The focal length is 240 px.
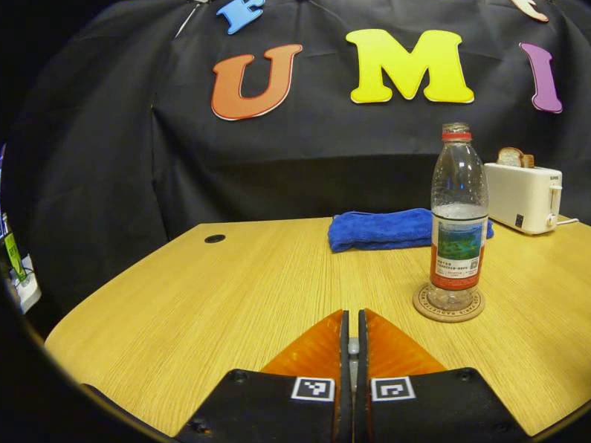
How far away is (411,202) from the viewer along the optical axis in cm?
55.4

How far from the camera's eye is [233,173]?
2.174 feet

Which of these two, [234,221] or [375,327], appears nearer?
[375,327]

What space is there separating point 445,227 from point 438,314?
0.358 feet

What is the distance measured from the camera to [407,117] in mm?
490

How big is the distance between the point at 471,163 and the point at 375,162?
15.90 inches

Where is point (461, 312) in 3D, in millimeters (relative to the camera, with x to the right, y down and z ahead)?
(167, 113, 187)

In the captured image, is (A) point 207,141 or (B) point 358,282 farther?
(A) point 207,141

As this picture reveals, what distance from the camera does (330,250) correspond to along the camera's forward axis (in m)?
0.42

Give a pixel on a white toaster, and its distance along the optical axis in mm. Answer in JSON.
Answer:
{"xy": [522, 197], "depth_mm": 299}

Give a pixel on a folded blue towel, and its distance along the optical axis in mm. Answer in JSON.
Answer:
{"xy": [381, 228], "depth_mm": 418}

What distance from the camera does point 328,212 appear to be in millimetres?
627

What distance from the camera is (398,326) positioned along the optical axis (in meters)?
0.20

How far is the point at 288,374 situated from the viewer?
0.08m

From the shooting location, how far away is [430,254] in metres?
0.34

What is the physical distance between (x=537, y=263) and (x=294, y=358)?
389mm

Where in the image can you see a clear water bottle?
(457, 213)

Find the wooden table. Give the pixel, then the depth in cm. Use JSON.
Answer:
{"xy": [218, 295], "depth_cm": 30.9}

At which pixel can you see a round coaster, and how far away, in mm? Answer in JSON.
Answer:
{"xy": [450, 314], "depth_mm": 190}

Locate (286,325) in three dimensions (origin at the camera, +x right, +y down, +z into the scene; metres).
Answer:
(-0.016, 0.126, 0.234)

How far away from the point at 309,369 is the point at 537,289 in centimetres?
30.8

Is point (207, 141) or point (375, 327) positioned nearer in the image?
point (375, 327)
